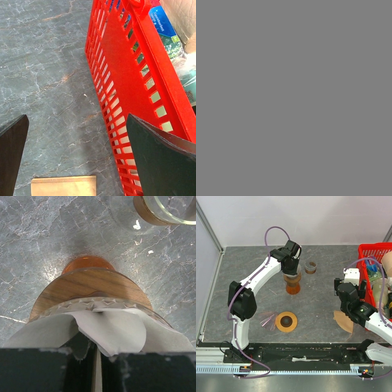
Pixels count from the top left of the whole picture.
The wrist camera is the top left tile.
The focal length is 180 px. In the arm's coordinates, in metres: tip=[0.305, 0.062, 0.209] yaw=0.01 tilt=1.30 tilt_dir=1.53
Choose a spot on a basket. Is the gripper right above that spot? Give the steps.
Basket: at (119, 61)
Where the gripper would land: (58, 149)
Error right in the image ≈ 0.067 m
Error up in the image ≈ 0.097 m
Image right, in the arm's axes = (cos(yaw), sin(yaw)) = (cos(0.01), sin(0.01)) = (1.000, 0.010)
Image up, in the arm's axes = (-sin(yaw), cos(yaw)) = (-0.010, 1.000)
Move = error right * image right + error up * image up = 0.067 * (1.000, 0.010) + 0.097 * (-0.010, 1.000) = (0.066, 0.098) m
Goal = tip + move = (0.305, 0.062) + (0.066, 0.098) = (0.371, 0.160) m
Length of the move = sqrt(0.066^2 + 0.098^2) = 0.118 m
Lined up (within 0.02 m)? 0.118 >= 0.02, so no
